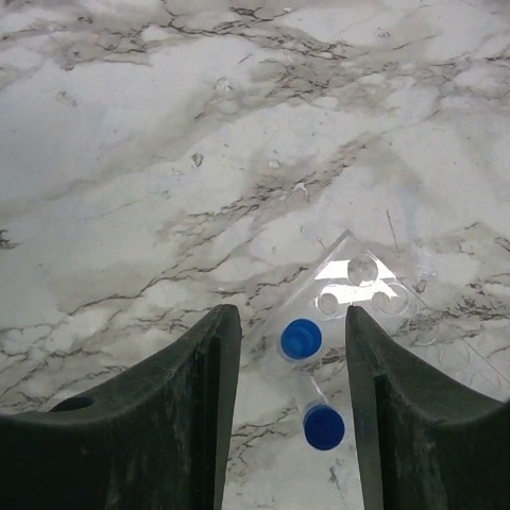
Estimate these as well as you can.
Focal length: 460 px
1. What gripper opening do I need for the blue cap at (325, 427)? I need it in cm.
For the blue cap at (325, 427), the width is 1.3cm.
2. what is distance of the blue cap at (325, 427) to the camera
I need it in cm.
The distance from the camera to the blue cap at (325, 427) comes out to 14.6cm.
